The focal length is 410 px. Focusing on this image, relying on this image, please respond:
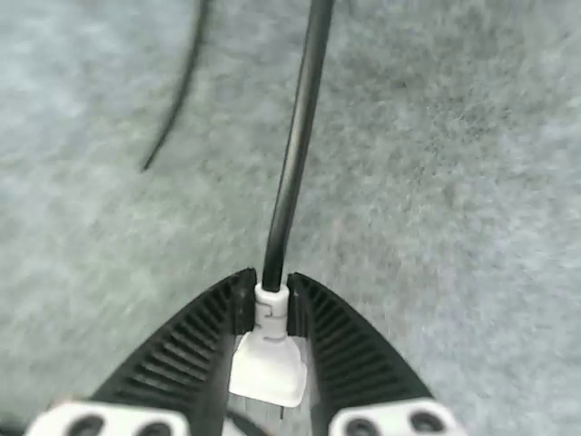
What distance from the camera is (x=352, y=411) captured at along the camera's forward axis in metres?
0.078

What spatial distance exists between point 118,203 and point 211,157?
0.134 ft

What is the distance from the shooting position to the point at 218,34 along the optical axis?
13.8 centimetres

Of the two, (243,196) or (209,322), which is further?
(243,196)

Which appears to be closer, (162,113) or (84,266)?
(162,113)

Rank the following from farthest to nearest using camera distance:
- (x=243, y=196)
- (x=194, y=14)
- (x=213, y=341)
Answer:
(x=243, y=196) > (x=194, y=14) > (x=213, y=341)

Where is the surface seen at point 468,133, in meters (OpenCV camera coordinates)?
(0.063, -0.032, 0.154)

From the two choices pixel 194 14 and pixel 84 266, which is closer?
pixel 194 14

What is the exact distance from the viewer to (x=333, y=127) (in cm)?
15.1

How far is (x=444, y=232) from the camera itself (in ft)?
0.553

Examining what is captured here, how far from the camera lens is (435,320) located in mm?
184

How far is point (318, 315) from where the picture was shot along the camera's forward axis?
0.362 feet

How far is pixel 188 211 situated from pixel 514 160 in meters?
0.128

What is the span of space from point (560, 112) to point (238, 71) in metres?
0.119

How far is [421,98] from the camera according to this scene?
14.9 cm

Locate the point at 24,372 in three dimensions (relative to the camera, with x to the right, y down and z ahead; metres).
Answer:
(-0.125, 0.070, 0.185)

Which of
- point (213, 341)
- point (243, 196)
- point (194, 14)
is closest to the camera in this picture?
point (213, 341)

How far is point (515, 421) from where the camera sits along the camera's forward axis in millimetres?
208

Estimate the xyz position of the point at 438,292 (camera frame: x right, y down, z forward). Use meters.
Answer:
(0.060, 0.032, 0.179)

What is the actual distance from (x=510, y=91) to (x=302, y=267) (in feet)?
0.337

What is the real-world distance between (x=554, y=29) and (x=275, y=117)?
10.1 centimetres

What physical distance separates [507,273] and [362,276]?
0.206ft

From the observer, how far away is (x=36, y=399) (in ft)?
0.623
